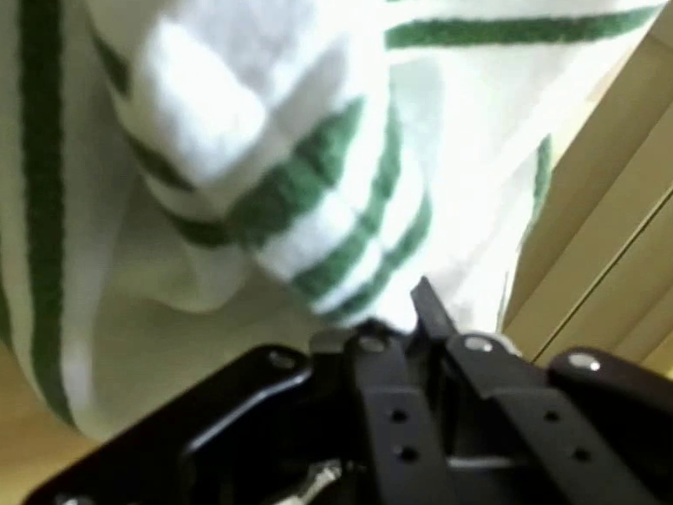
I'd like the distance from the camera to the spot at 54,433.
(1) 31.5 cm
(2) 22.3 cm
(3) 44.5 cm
(2)

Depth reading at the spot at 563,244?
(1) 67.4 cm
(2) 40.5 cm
(1)

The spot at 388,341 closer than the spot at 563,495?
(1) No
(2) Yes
(1)

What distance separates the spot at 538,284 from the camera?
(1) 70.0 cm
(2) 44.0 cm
(1)

